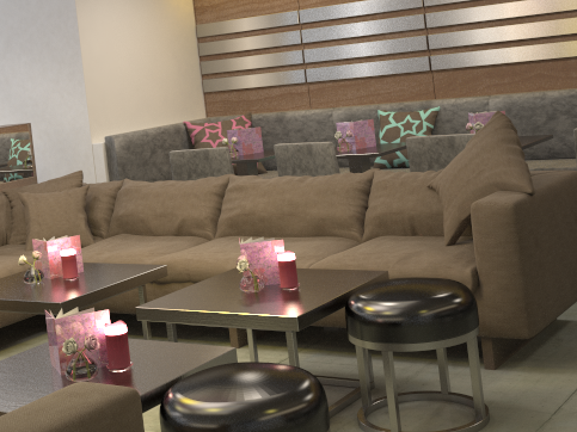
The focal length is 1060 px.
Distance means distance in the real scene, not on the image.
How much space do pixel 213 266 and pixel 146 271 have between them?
35cm

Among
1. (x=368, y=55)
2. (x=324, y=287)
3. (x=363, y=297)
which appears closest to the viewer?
(x=363, y=297)

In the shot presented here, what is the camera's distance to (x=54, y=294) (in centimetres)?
411

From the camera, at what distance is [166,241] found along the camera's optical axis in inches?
204

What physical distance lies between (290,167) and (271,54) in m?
1.83

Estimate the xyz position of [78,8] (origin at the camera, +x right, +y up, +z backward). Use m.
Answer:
(-1.33, 1.31, -6.55)

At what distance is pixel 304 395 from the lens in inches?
104

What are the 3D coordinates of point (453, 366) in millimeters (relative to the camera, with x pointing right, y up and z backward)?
(606, -553, -4170)

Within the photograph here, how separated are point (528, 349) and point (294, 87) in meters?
3.41

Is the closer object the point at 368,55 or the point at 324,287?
the point at 324,287

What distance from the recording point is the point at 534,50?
253 inches

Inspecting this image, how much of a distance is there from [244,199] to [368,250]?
2.83 feet

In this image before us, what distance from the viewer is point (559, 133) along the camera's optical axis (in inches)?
247

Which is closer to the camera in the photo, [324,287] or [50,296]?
[324,287]

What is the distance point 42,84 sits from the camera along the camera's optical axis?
6.79 m

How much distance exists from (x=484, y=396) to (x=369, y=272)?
56 cm

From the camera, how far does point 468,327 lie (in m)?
3.46

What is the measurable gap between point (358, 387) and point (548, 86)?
3.13 meters

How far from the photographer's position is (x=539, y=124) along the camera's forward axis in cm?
633

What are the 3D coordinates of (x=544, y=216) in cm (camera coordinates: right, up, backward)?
(94, 1, -410)

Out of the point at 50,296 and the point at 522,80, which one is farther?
the point at 522,80

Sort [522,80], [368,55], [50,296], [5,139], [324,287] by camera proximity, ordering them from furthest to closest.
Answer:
[368,55]
[522,80]
[5,139]
[50,296]
[324,287]

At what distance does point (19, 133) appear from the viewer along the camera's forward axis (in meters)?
6.12
